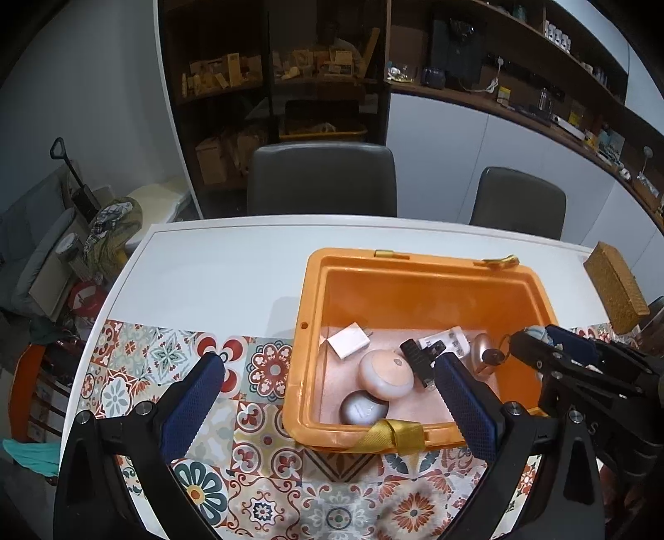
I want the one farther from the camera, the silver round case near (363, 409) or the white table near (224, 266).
The white table is further.
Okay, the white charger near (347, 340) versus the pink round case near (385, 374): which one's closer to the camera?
The pink round case, by the look of it.
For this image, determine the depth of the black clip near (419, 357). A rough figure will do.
I'd say 30 cm.
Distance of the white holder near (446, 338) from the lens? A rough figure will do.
Approximately 34 cm.
